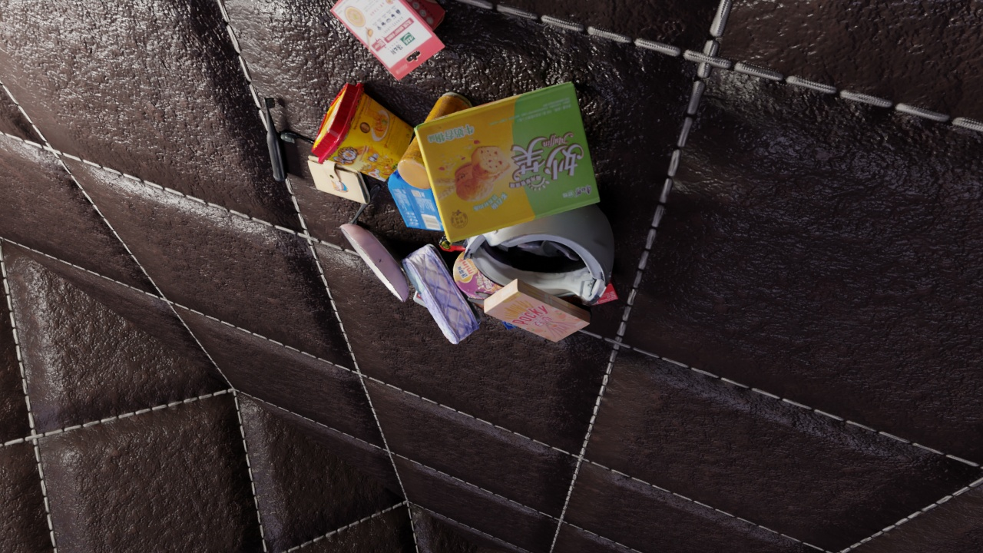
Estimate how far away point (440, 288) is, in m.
1.32
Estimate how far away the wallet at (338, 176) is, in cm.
129.6
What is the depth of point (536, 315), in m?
1.18
